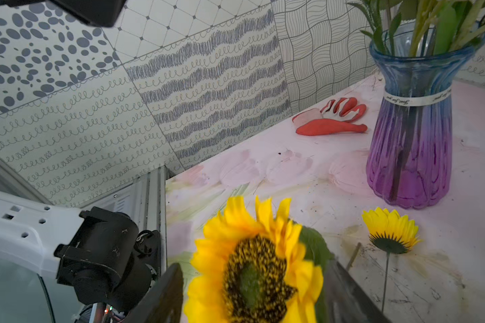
Estimate depth: the small sunflower at (x=393, y=231). No need to be exact.
=> 11 inches
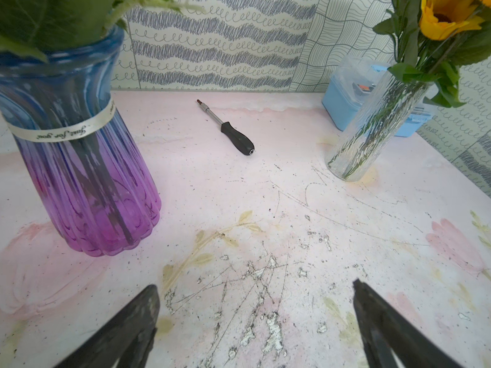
Estimate depth: the purple vase at (x=92, y=179). No need to be exact.
=> 7 inches
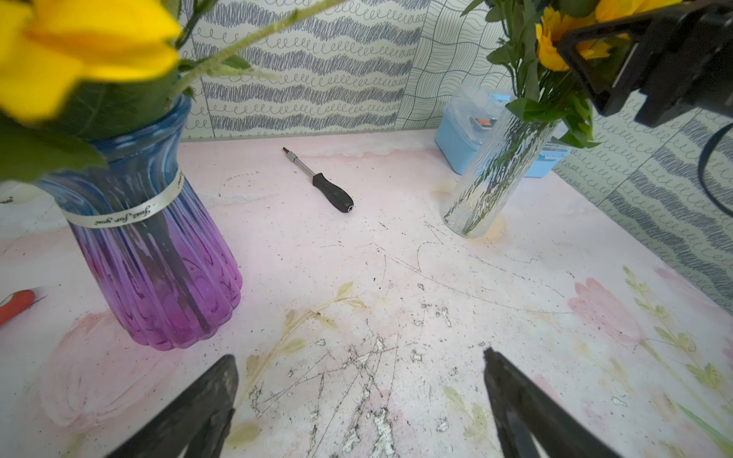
Estimate depth: the screwdriver at (x=337, y=196). No need to be exact.
=> 16 inches
